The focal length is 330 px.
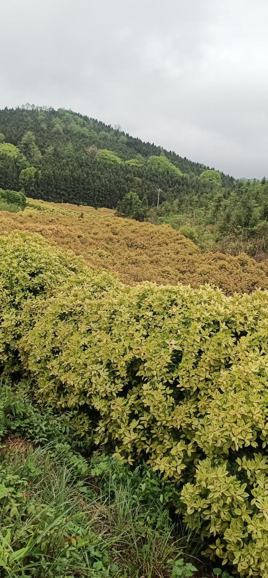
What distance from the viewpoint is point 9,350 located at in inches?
130

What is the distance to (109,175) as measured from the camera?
41000 millimetres

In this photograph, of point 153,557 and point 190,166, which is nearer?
point 153,557

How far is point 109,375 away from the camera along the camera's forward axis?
2.41 metres

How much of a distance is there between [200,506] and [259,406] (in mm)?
580

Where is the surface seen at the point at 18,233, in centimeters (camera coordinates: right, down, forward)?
(-177, -85, 505)

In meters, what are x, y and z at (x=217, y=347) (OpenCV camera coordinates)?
(0.54, 0.38, 2.14)

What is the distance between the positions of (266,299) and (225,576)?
1.73 metres

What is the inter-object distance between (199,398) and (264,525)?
0.72 metres

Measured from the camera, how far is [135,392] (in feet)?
7.46

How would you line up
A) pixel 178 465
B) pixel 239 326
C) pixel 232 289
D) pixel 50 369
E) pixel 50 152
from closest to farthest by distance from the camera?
pixel 178 465, pixel 239 326, pixel 50 369, pixel 232 289, pixel 50 152

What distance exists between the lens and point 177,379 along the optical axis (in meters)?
2.17

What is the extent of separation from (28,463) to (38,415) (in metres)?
0.65

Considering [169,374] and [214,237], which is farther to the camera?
[214,237]

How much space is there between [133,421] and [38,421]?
78 centimetres

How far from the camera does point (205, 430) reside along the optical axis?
6.13 ft

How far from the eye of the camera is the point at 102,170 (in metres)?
42.2

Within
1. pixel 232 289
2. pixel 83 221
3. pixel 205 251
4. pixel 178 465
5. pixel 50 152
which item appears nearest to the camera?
pixel 178 465

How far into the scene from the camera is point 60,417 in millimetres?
2535

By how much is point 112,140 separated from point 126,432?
8328 cm

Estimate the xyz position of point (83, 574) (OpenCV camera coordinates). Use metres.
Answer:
(-0.21, 1.20, 1.39)

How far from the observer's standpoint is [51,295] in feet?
11.7

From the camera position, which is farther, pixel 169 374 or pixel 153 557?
pixel 169 374
